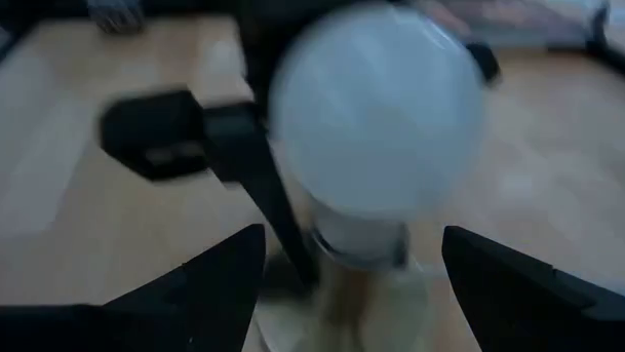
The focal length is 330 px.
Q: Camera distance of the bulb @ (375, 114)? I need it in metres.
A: Around 0.081m.
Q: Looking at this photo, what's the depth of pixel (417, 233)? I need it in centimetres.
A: That's 23.2cm.
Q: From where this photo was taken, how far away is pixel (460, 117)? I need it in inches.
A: Close to 3.2in.
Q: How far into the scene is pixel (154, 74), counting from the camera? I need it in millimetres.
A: Pixel (154, 74) sits about 364mm away.
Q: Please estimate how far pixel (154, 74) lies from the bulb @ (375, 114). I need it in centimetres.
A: It's about 35.2cm.
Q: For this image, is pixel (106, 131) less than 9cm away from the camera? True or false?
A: false
